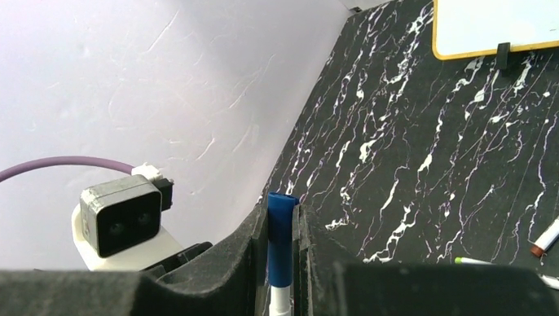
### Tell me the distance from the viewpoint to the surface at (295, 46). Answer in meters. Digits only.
0.824

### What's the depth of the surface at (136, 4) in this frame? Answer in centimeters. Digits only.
66.3

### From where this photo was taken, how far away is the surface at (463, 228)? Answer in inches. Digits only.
15.0

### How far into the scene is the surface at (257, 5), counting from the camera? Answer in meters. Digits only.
0.771

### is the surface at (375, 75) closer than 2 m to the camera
Yes

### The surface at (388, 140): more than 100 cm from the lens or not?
No

